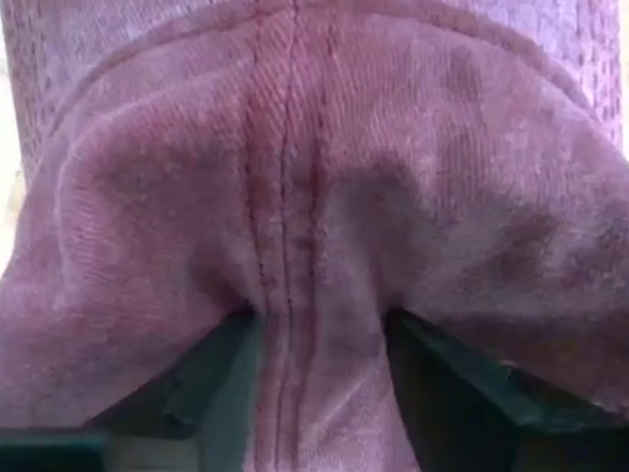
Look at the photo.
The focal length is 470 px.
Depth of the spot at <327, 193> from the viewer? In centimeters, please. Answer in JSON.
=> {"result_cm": 8.9}
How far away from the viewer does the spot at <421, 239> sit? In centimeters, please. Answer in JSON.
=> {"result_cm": 9.3}
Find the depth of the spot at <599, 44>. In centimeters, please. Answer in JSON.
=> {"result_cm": 10.8}
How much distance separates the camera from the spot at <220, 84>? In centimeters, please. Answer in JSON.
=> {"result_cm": 8.6}
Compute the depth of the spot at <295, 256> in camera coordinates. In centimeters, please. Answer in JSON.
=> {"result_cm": 9.3}
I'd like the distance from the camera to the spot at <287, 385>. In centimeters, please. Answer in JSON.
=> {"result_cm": 10.4}
